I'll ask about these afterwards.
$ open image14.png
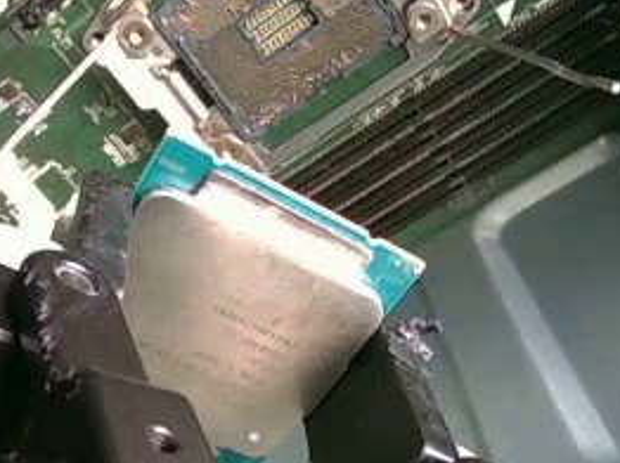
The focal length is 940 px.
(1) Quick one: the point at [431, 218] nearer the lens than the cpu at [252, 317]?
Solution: No
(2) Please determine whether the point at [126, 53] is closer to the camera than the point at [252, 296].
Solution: No
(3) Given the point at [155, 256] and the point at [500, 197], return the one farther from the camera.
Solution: The point at [500, 197].
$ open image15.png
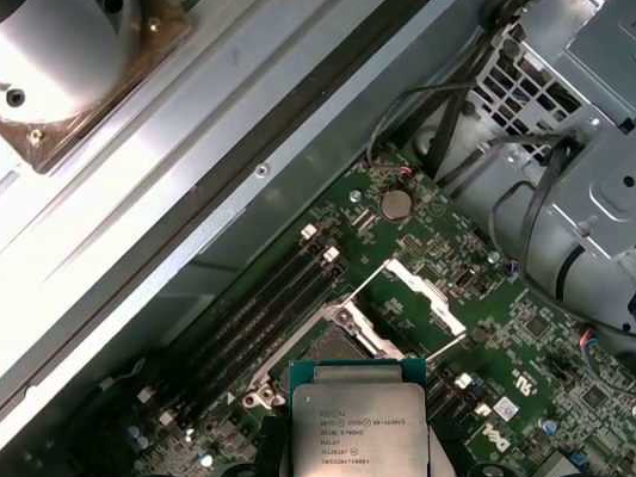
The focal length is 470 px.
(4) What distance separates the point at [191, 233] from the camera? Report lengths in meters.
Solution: Around 0.17 meters.
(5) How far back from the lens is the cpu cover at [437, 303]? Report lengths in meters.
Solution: That's 0.30 meters.
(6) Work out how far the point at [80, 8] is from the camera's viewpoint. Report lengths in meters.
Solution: Roughly 0.30 meters from the viewpoint.
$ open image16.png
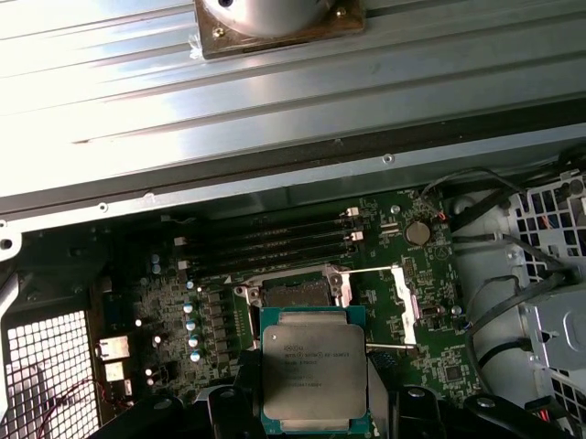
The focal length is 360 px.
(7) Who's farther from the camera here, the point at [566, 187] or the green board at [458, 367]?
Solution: It would be the green board at [458, 367].
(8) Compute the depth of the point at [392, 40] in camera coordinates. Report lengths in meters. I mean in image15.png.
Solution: 0.18 meters from the camera.
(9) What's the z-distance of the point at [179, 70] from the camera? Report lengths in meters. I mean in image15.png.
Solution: Somewhere near 0.34 meters.
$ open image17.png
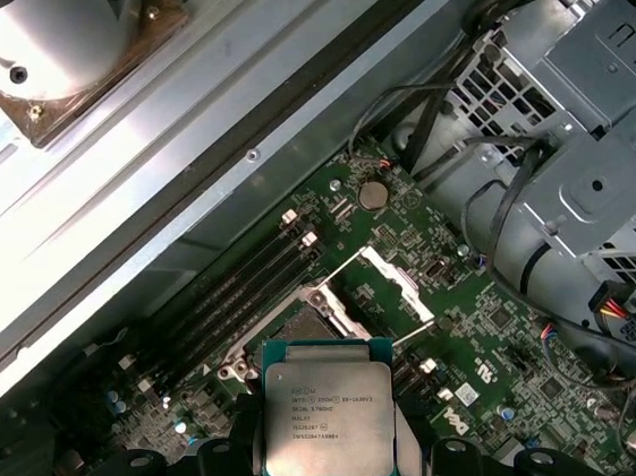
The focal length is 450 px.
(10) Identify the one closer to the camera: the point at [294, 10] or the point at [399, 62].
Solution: The point at [399, 62], it seems.
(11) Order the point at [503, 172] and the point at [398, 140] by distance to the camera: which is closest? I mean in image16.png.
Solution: The point at [398, 140], I think.
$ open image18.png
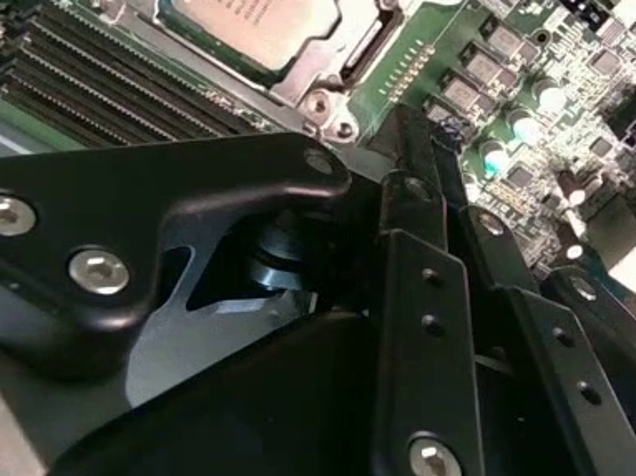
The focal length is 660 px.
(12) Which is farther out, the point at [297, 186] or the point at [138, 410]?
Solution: My answer is the point at [297, 186].
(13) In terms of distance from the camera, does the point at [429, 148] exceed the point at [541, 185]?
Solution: No
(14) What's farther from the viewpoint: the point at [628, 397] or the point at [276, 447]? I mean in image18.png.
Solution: The point at [628, 397] sits farther back.
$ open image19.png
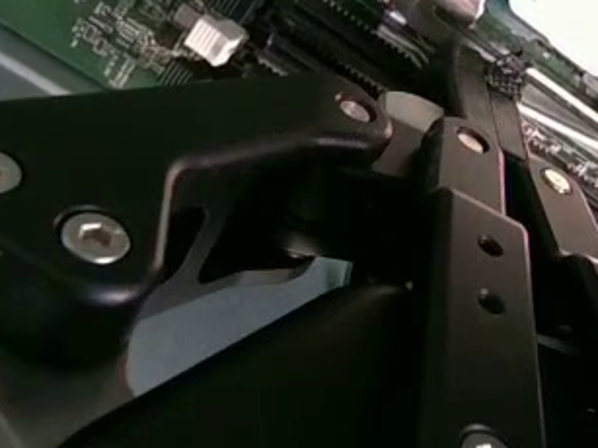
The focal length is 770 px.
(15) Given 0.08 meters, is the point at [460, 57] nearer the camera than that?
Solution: No
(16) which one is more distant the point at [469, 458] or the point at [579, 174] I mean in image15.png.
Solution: The farther one is the point at [579, 174].
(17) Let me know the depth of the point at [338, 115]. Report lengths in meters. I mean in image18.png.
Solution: I'd say 0.21 meters.
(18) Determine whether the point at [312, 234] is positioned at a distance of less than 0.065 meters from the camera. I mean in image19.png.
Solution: No
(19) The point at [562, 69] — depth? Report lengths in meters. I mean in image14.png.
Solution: I'd say 0.31 meters.
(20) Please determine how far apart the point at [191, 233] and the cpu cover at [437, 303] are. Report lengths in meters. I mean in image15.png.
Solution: About 0.19 meters.
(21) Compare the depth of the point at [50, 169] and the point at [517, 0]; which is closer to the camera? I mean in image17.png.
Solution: The point at [517, 0], by the look of it.
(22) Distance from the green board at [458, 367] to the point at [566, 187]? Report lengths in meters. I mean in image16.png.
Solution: Approximately 0.17 meters.
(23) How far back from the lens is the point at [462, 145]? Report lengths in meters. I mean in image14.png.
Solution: Roughly 0.31 meters.
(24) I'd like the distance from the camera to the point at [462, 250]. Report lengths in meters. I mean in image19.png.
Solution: The point at [462, 250] sits about 0.09 meters away.
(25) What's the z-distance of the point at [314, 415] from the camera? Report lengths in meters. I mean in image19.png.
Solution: Its depth is about 0.07 meters.
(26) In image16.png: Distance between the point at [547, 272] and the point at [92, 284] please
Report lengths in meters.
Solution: Roughly 0.36 meters in a straight line.
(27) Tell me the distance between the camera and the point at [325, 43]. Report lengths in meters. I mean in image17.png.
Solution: 0.33 meters or so.
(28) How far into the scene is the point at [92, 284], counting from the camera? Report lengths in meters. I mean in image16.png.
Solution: I'd say 0.29 meters.
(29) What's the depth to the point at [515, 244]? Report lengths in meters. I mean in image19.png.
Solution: Roughly 0.09 meters.
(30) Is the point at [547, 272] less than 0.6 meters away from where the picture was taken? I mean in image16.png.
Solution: Yes
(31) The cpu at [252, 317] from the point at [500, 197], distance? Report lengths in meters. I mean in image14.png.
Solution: They're about 0.20 meters apart.
